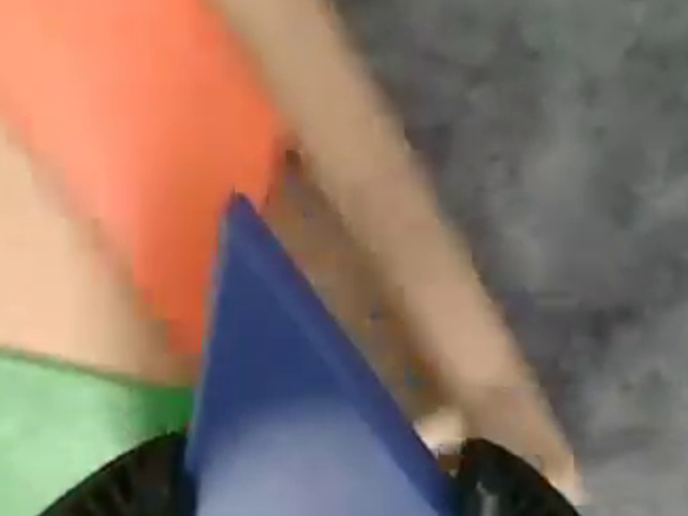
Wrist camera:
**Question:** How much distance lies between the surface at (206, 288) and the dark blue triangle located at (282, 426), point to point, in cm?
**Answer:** 2.0 cm

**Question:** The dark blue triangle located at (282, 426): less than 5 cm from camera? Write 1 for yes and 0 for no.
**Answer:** 0

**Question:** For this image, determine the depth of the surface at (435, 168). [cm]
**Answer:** 11.9 cm

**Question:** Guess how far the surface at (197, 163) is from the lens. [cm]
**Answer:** 11.2 cm

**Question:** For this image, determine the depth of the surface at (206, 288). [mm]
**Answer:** 117 mm

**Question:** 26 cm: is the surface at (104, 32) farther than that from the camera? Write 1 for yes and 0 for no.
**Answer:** 0

